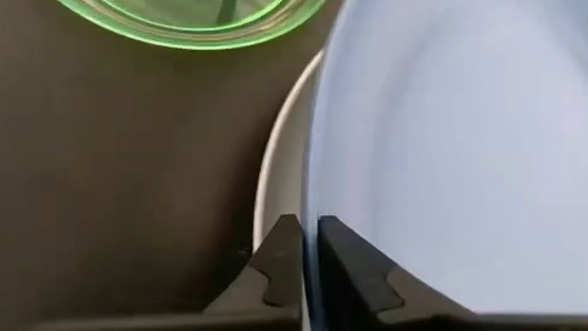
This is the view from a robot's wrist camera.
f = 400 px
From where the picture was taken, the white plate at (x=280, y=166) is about 166 millimeters away.
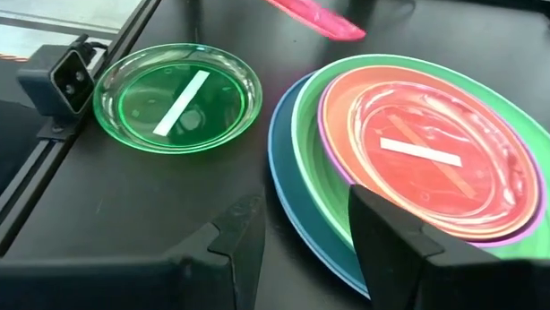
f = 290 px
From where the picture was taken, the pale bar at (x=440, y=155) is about 251 millimeters away.
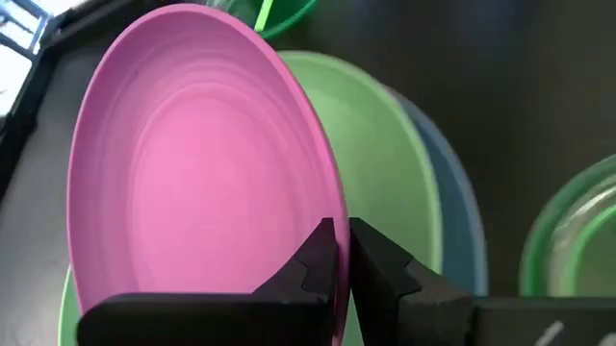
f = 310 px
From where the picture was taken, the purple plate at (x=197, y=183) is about 152 millimeters away.
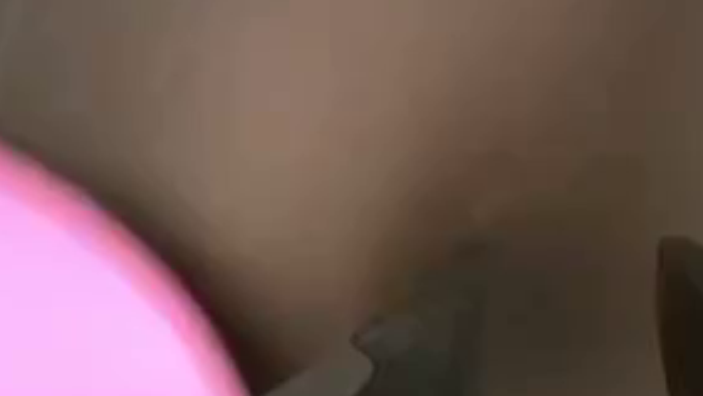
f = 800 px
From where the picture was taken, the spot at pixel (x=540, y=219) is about 188 millimeters away.
